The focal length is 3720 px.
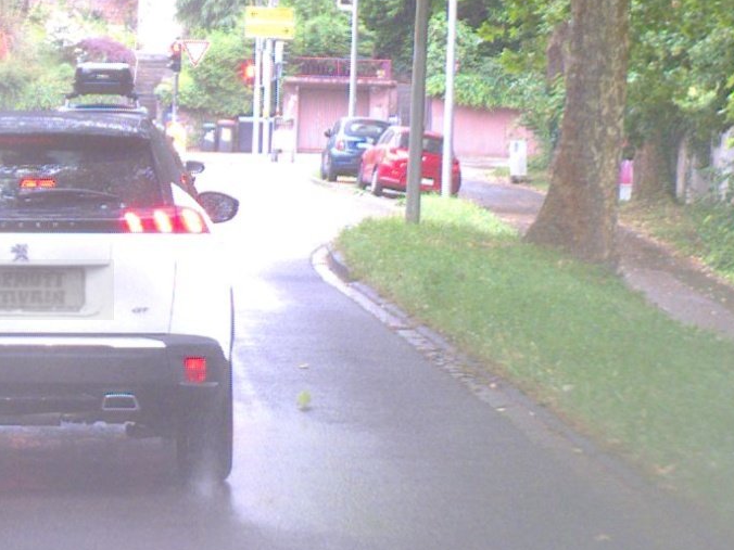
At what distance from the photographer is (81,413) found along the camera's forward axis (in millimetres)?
14499

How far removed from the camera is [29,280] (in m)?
14.4

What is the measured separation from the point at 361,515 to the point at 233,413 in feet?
2.16

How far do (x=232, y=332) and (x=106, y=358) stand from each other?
20.3 inches

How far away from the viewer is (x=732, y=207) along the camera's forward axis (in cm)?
6601

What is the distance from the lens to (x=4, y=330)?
47.5 feet

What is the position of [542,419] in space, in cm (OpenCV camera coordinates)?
(89, 73, 1904)

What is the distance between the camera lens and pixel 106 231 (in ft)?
47.5

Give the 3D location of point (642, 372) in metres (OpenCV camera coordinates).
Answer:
(1.53, 0.54, 20.72)

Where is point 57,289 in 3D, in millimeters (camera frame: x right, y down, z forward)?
(-1203, 56, 14439)

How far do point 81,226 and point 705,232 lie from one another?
53623 mm

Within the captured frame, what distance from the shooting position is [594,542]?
45.2 feet

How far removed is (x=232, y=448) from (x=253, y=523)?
312 mm

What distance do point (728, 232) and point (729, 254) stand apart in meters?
4.06

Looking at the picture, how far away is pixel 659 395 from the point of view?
62.4ft

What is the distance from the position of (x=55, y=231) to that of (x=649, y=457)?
358 cm

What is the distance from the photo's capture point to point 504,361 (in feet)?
75.6

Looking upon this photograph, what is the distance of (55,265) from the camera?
14.5 metres
